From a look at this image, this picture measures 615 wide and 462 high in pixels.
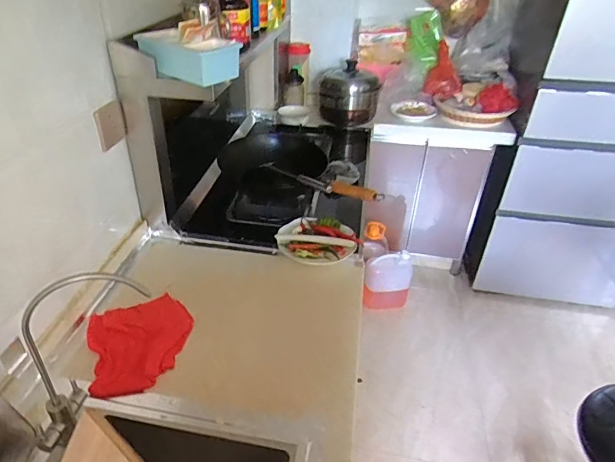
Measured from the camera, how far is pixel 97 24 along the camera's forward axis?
0.89 meters

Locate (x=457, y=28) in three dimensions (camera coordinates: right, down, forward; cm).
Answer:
(65.7, -89.3, 198.4)

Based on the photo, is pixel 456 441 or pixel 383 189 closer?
pixel 456 441

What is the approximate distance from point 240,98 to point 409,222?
1.10 m

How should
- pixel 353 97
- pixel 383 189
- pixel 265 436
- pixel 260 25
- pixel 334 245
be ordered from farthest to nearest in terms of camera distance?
pixel 383 189 → pixel 353 97 → pixel 260 25 → pixel 334 245 → pixel 265 436

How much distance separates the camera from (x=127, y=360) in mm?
800

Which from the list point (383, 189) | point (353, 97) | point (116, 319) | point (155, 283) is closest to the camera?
point (116, 319)

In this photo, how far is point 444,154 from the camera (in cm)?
268.7

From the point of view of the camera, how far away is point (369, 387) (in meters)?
1.61

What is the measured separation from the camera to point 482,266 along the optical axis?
218.4 cm

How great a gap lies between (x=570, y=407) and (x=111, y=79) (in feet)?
5.56

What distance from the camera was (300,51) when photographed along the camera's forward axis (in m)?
1.87

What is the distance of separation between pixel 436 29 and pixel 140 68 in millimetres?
1443

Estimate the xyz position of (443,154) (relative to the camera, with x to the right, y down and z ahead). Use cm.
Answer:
(80.9, -46.0, 268.8)

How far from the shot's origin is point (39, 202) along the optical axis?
0.76 m

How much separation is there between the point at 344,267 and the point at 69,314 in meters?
0.62

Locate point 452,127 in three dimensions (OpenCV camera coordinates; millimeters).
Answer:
(554, -395, 1729)

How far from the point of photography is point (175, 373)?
0.81 m

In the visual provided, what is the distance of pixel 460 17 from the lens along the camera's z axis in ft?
6.42

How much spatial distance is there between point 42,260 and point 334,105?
1.24 meters

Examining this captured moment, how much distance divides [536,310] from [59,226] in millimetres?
1845

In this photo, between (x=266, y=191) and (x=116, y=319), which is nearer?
(x=116, y=319)

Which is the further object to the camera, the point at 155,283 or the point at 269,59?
the point at 269,59
